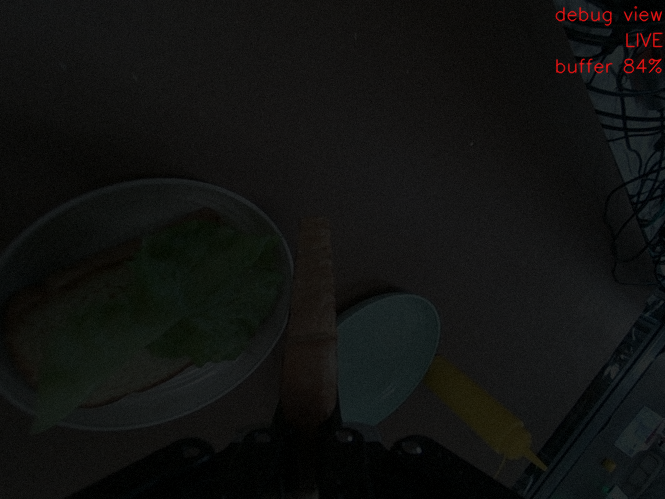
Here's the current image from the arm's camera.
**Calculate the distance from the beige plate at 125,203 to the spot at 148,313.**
7.3cm

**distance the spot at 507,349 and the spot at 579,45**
48.9cm

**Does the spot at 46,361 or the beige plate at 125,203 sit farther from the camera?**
the beige plate at 125,203

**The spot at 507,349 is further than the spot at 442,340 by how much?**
14.5cm

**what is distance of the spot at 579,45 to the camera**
43.2cm

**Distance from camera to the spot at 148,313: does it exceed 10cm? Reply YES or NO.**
YES

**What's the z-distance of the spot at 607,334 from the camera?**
104.3cm

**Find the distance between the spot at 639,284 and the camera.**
99.4cm

